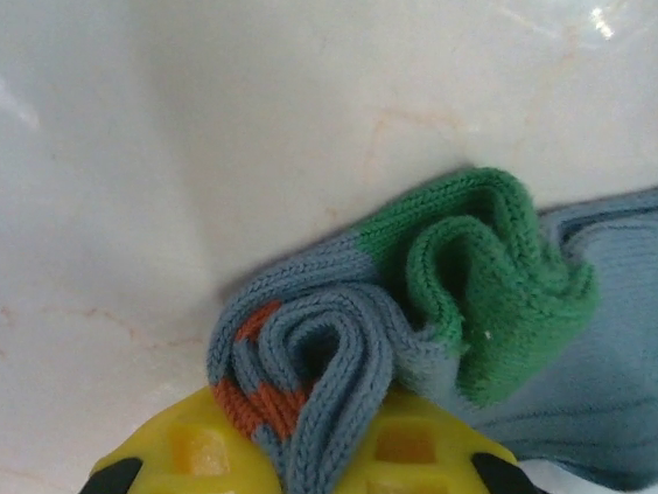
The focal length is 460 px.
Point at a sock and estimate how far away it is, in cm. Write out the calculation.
Pixel: (443, 294)
Edge pixels: (237, 427), (542, 237)
Apparent size = sqrt((542 - 237)**2 + (427 - 237)**2) = 359 px
True size ~ 5.5 cm
Distance from the camera = focal length * true size / apparent size = 460 * 5.5 / 359 = 7.0 cm
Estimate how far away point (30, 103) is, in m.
0.05
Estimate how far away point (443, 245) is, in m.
0.07
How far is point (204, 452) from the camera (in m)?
0.07
